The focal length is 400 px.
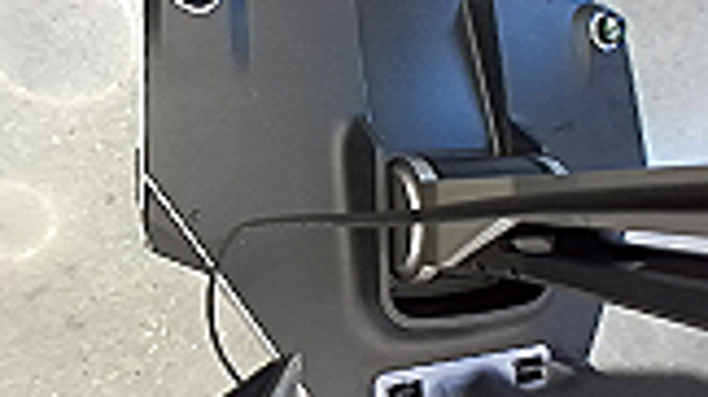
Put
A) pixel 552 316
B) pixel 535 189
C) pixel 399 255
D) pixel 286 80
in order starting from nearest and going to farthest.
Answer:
pixel 535 189, pixel 399 255, pixel 286 80, pixel 552 316

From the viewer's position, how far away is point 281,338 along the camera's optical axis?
1.248ft

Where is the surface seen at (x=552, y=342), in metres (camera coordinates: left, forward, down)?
(-0.239, 0.477, 0.174)

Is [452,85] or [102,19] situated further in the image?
[102,19]

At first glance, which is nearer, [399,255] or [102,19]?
[399,255]

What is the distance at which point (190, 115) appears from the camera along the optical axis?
1.264 ft

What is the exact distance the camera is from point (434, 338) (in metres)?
0.428

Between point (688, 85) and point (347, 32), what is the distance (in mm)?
1061

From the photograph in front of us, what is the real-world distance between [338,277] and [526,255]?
7.53 inches

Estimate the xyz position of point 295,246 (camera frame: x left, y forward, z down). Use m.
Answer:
(0.058, 0.392, 0.048)

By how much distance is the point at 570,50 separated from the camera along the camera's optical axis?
0.543m

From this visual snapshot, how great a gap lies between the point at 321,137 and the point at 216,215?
0.132 m

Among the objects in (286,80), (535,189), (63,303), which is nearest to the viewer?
(535,189)

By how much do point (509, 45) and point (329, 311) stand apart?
403mm

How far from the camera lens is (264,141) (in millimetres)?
402

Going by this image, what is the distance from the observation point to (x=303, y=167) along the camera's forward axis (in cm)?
40.8

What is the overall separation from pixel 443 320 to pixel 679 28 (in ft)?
3.655

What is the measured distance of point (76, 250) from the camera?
2.098 ft

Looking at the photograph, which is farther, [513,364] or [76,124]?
[76,124]

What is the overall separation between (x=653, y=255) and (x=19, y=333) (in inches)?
31.49

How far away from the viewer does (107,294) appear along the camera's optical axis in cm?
65.4

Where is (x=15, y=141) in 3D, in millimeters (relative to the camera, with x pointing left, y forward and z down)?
(532, 621, -89)

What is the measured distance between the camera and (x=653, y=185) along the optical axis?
16.2 cm
